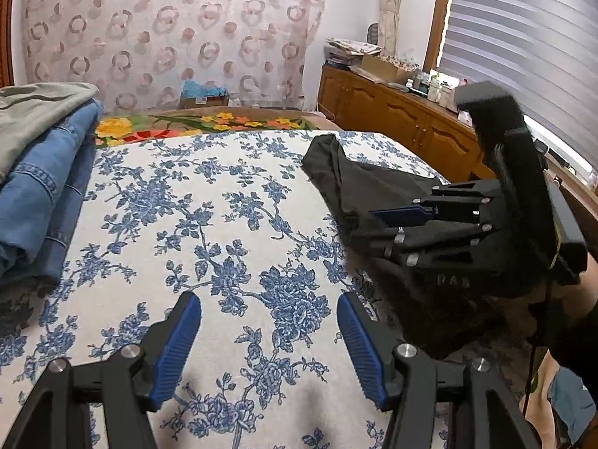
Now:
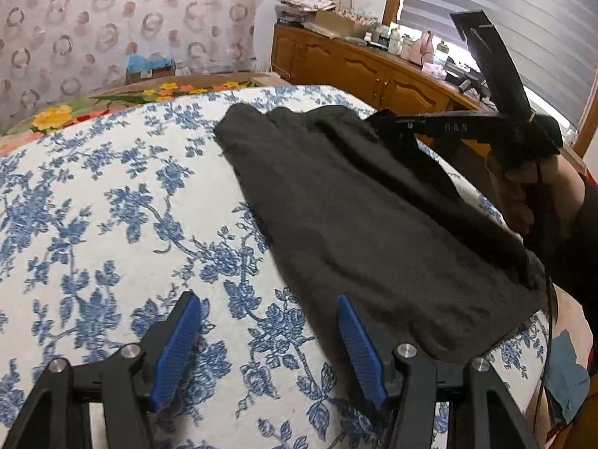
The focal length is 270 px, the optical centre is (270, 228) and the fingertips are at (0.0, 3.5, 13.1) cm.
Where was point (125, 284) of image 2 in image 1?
[252, 255]
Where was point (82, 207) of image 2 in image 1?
[204, 201]
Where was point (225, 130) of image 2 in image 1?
[310, 162]
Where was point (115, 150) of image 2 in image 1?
[222, 164]
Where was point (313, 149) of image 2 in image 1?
[370, 183]
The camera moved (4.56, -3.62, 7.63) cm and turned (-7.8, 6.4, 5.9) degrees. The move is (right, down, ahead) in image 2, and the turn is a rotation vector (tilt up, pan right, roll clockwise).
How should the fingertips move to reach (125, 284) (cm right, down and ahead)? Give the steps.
In image 1: (252, 255)
Lens distortion: too large to triangulate
Depth ≈ 13.6 cm
Right of the camera ≈ -8.3 cm
Down from the camera ≈ 3.2 cm
Offset = (right, down, depth) - fingertips = (-8.3, 3.2, 13.6) - (0.0, 3.5, 13.1) = (-8.3, -0.3, 0.5) cm
Between the fingers? no
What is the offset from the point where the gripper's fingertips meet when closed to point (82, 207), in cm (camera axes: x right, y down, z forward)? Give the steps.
In image 1: (204, 201)
Lens distortion: too large to triangulate
Depth ≈ 16.8 cm
Right of the camera ≈ -14.2 cm
Down from the camera ≈ -1.6 cm
Offset = (right, down, depth) - fingertips = (-14.2, -1.6, 16.8) - (0.0, 3.5, 13.1) = (-14.2, -5.1, 3.7) cm
Between the fingers? no
